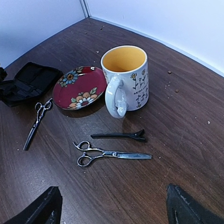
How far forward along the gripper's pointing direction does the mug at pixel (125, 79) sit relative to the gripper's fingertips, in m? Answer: The mug at pixel (125, 79) is 0.207 m ahead.
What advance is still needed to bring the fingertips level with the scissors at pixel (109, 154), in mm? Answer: Around 184 mm to go.
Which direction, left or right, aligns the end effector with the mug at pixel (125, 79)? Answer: Right for the mug at pixel (125, 79).
